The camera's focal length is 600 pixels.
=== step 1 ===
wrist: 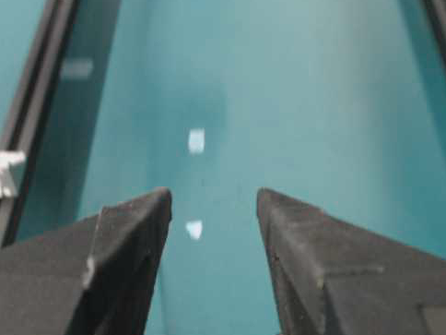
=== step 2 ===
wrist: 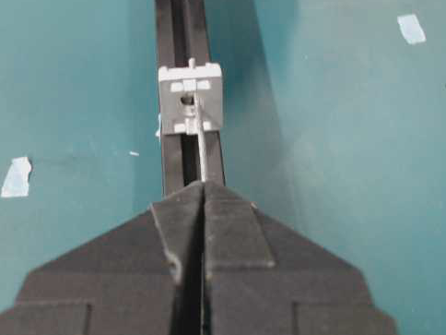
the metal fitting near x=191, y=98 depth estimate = 19 cm
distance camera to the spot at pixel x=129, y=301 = 8 cm
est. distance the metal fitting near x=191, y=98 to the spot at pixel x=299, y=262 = 11 cm
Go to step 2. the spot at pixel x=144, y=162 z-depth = 24 cm
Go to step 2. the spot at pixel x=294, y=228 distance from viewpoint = 22 cm
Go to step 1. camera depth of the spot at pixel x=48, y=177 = 38 cm
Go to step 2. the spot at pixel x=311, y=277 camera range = 8 cm
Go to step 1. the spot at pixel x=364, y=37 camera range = 50 cm
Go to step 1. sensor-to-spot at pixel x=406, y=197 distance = 40 cm
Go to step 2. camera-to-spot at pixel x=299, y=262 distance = 9 cm
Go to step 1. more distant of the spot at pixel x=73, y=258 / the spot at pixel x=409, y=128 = The spot at pixel x=409, y=128
